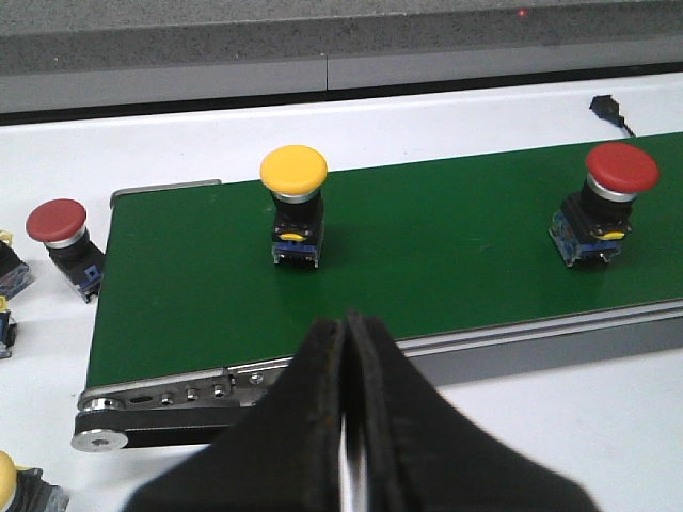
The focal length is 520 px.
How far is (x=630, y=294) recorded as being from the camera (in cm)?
32.7

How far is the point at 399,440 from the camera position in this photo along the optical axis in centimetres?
6.8

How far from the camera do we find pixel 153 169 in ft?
1.632

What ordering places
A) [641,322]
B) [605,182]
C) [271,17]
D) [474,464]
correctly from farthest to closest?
[271,17]
[641,322]
[605,182]
[474,464]

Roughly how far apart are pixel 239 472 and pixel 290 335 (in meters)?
0.249

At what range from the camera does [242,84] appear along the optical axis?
1.798 ft

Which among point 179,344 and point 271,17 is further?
point 271,17

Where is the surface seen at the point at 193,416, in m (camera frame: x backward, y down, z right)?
(-0.286, 0.100, -0.081)

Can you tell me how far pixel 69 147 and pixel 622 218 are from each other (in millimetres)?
483

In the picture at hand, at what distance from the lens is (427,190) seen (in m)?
0.387

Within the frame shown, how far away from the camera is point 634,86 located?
59.2 cm

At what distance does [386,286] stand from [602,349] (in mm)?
155

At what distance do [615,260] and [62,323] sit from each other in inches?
15.34

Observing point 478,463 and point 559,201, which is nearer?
point 478,463

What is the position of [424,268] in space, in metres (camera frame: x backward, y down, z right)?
(-0.340, 0.023, 0.053)

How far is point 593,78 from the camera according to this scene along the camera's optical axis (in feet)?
1.981

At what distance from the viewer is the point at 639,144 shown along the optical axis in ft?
1.367

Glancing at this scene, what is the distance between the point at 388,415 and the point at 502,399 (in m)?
0.308

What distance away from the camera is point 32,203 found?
46.7 centimetres

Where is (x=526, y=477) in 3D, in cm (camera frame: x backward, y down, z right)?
(-6.1, 2.8, 2.1)

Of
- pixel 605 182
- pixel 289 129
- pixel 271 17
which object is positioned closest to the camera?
pixel 605 182

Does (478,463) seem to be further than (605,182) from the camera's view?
No

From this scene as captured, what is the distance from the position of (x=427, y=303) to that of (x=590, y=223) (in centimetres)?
11.0
